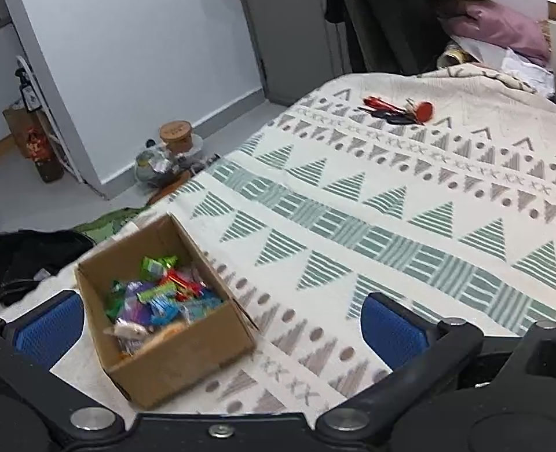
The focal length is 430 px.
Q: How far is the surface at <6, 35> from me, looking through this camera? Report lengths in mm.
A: about 2029 millimeters
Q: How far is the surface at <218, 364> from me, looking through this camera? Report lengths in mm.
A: about 483 millimeters
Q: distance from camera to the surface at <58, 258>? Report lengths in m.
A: about 1.152 meters
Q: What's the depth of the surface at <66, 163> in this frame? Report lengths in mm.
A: about 1824 millimeters
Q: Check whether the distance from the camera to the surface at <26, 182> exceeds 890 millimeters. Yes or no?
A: yes
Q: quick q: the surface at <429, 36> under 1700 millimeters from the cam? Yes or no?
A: yes
